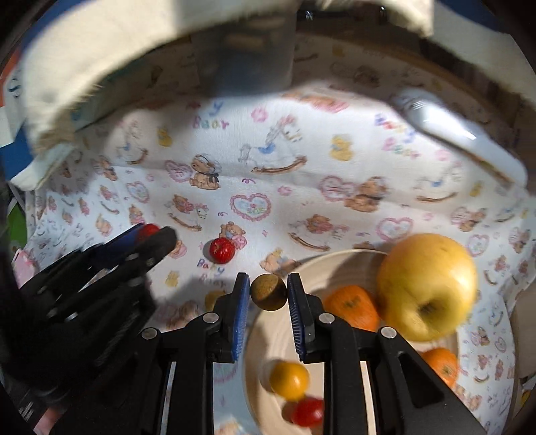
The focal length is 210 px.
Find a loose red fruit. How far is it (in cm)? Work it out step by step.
Location: (222, 250)
Endpoints: (216, 238), (228, 262)
Span in pixels = sqrt((228 - 216)^2 + (262 - 238)^2) = 27 px
Actual span: about 2.5 cm
Distance = focal length * actual span / span in pixels = 210 * 2.5 / 27 = 19.4 cm
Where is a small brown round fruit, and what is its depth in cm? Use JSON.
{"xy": [269, 292], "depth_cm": 11.3}
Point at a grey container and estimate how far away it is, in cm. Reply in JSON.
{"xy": [245, 60], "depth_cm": 10.5}
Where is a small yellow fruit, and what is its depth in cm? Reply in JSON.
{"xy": [290, 381], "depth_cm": 10.6}
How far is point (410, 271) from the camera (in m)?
0.11
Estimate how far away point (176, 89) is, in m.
0.18
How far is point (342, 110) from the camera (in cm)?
10.9
